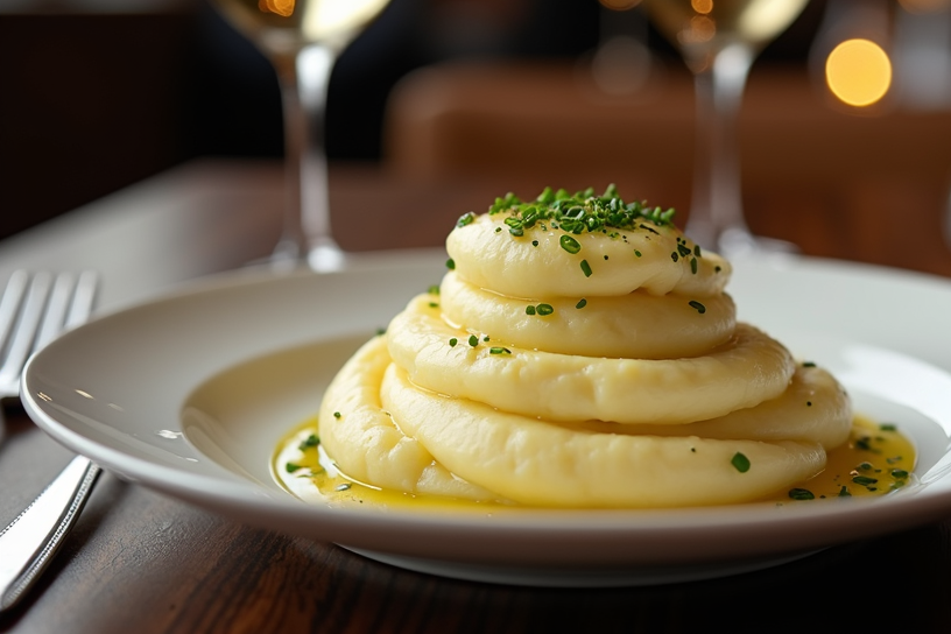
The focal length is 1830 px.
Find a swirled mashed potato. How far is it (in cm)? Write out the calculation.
Position in the image: (580, 374)
Opposite edges: (347, 363), (838, 385)
Size in the image = sqrt((838 - 347)^2 + (385 - 363)^2) = 491 px
Physical size ≈ 11.1 cm
Depth = focal length * physical size / size in the image = 1830 * 11.1 / 491 = 41.4 cm
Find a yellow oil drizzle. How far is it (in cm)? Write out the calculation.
Position in the image: (840, 473)
Opposite edges: (277, 478), (911, 463)
Size in the image = sqrt((911 - 277)^2 + (478 - 463)^2) = 634 px
Physical size ≈ 15.0 cm
Depth = focal length * physical size / size in the image = 1830 * 15.0 / 634 = 43.3 cm
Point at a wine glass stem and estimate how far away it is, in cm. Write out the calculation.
Position in the image: (307, 159)
Opposite edges: (304, 47), (311, 266)
Size in the image = sqrt((311 - 304)^2 + (266 - 47)^2) = 219 px
Physical size ≈ 8.1 cm
Depth = focal length * physical size / size in the image = 1830 * 8.1 / 219 = 67.7 cm
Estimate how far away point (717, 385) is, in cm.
40.3
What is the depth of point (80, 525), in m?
0.399
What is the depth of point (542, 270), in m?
0.416
